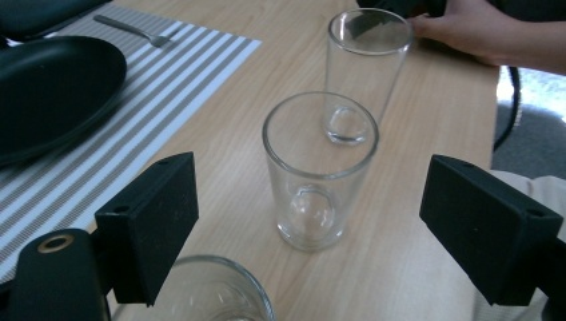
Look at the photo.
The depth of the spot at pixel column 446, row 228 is 9.1 cm.
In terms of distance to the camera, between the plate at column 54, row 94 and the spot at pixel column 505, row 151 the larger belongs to the spot at pixel column 505, row 151.
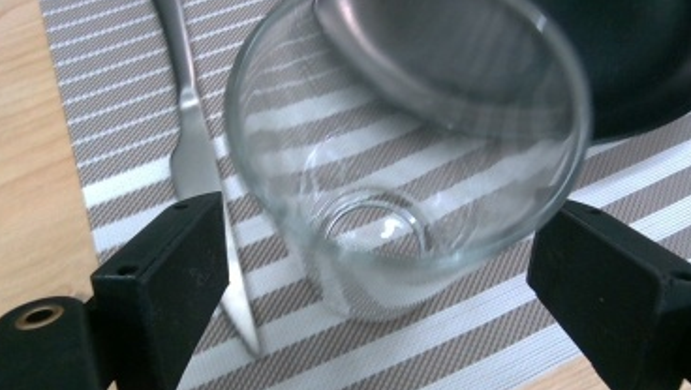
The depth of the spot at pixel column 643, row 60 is 19.2 cm.
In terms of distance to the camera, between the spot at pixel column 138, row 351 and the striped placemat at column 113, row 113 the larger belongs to the striped placemat at column 113, row 113.
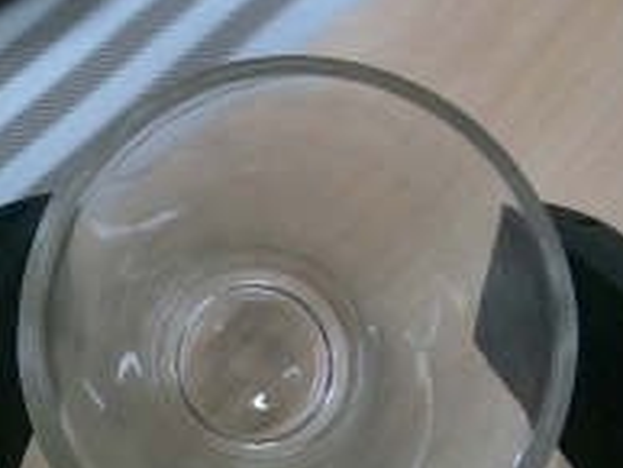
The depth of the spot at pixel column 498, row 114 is 23.1 cm.
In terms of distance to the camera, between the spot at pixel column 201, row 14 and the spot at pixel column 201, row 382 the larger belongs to the spot at pixel column 201, row 14.
